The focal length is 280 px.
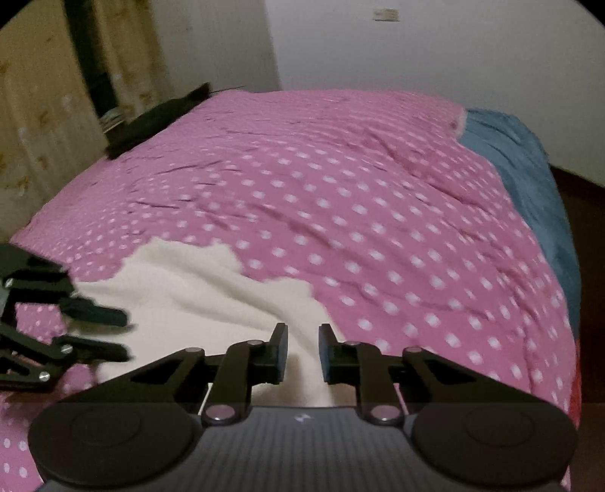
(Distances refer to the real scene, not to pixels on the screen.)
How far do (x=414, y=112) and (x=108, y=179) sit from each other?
81.5cm

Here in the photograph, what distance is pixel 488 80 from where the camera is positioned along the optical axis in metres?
1.195

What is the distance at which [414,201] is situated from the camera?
27.1cm

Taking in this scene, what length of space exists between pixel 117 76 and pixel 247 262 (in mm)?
2186

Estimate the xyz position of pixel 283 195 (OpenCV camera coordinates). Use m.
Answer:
(-0.020, -0.067, 0.287)

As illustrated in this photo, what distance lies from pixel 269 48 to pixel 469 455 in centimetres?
219.8

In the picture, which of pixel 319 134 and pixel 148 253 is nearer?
pixel 148 253

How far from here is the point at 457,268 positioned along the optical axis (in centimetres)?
22.5

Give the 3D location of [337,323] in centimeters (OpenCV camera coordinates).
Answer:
(2.7, 4.9, 21.4)

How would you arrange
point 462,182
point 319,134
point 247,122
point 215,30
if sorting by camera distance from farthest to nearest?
1. point 215,30
2. point 247,122
3. point 319,134
4. point 462,182

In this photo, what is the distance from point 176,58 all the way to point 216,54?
0.404m

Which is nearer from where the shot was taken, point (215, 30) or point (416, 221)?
point (416, 221)

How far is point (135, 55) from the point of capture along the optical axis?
55.39 inches

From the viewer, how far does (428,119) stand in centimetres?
62.4

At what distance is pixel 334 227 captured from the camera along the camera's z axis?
261 millimetres

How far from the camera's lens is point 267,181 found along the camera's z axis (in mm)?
298

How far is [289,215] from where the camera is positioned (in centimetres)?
27.2

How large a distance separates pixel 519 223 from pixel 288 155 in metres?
0.327

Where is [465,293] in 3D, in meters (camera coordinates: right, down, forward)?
(0.139, 0.028, 0.210)

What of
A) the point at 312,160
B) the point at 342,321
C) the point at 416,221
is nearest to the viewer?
the point at 342,321

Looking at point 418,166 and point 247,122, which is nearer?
point 418,166

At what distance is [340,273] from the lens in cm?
24.3

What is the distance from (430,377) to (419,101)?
925mm
